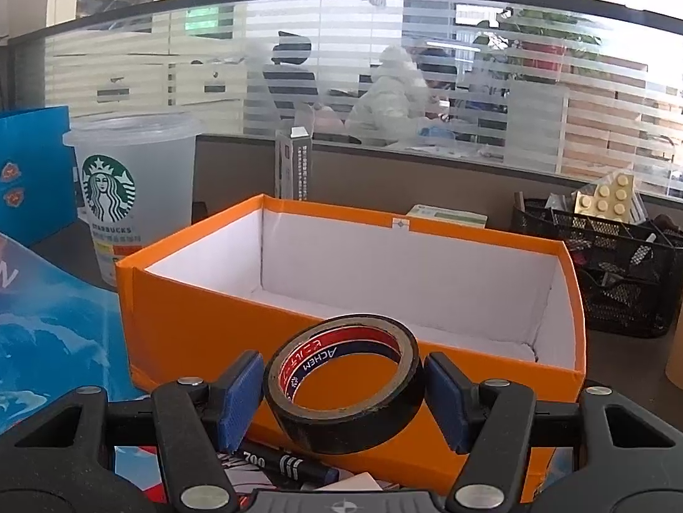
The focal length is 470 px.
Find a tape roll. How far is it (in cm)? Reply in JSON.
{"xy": [352, 429], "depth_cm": 11.9}
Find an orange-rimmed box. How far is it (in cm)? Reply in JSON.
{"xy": [265, 268], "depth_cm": 47.0}
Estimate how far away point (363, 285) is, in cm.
43.4
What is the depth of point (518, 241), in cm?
36.8
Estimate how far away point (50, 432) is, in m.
0.071
